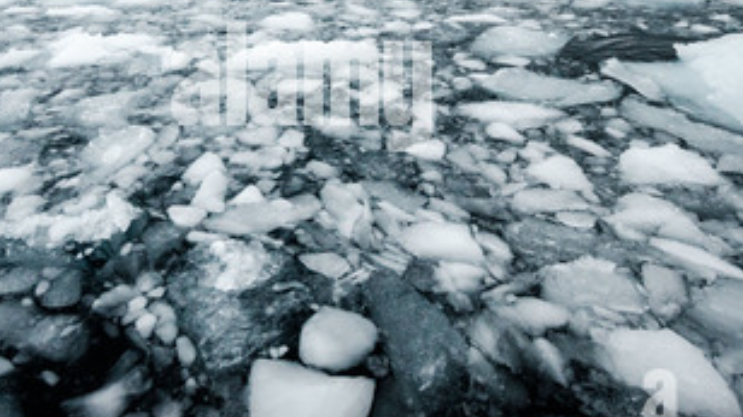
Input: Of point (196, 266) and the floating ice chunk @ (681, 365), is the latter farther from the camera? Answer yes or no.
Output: No
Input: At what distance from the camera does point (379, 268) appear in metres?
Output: 2.30m
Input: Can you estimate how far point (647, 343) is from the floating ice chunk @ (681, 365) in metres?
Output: 0.10m
